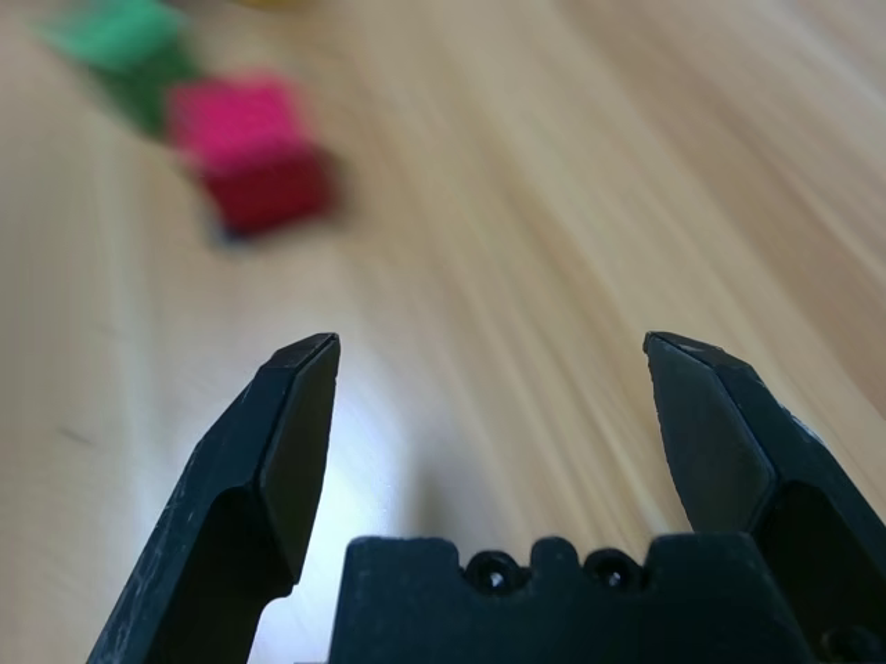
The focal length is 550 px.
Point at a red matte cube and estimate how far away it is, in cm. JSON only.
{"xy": [241, 134], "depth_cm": 18.7}
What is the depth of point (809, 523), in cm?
7.5
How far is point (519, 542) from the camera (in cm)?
15.2
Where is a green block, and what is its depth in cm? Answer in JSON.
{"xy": [125, 40], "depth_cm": 21.8}
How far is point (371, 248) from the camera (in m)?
0.20
